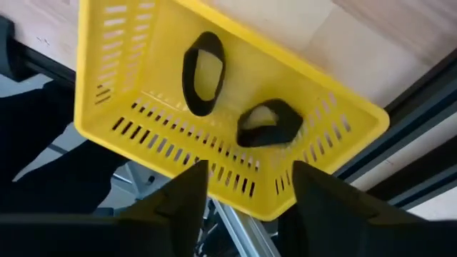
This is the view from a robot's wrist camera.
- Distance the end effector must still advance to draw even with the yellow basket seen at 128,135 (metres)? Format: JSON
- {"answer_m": 0.057}
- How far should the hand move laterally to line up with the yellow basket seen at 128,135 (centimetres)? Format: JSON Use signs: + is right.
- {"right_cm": -8.2}
